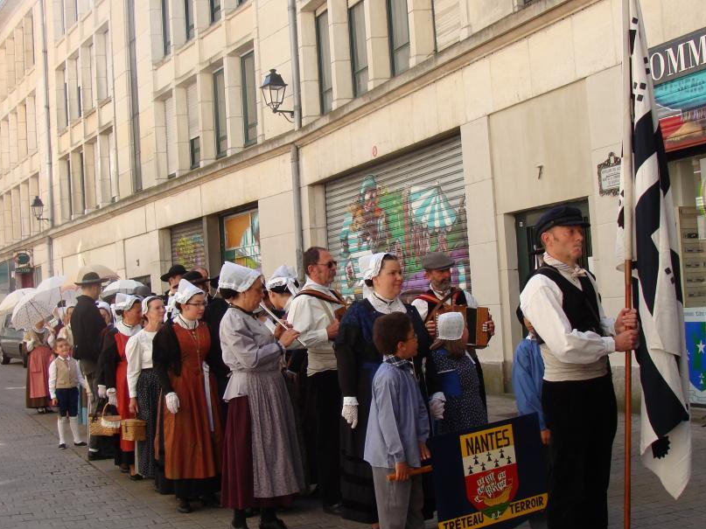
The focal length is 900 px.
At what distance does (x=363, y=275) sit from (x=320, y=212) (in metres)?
12.6

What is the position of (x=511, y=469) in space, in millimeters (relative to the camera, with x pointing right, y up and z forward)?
(1009, -1310, 5698)

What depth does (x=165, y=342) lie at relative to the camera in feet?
24.6

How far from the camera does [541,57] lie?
12.0 m

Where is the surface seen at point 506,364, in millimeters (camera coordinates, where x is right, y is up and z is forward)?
(2221, -1439, 12931)

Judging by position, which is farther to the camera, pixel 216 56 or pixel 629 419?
pixel 216 56

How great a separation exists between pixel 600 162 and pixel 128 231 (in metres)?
20.4

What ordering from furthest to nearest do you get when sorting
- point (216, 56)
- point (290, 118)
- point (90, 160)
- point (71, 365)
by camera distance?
point (90, 160) > point (216, 56) > point (290, 118) > point (71, 365)

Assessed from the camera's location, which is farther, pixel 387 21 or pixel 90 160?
pixel 90 160

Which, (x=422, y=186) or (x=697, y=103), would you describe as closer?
(x=697, y=103)

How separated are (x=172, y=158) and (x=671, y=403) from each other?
2258 cm

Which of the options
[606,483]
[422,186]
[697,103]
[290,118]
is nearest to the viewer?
[606,483]

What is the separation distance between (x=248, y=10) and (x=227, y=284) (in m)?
15.8

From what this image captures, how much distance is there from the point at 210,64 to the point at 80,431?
42.4 feet

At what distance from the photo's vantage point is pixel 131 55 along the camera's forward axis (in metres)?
27.7

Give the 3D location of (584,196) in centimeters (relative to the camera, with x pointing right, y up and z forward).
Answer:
(296, 87, 1149)

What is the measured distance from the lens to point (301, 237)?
19.0 meters

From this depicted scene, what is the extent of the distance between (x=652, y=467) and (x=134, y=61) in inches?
999

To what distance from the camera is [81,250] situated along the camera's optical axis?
33.0m

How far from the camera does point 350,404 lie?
5732 mm

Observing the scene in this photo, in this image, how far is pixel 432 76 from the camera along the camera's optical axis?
1431 centimetres

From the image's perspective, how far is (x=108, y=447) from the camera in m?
10.5

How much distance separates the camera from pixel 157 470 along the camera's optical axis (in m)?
8.20
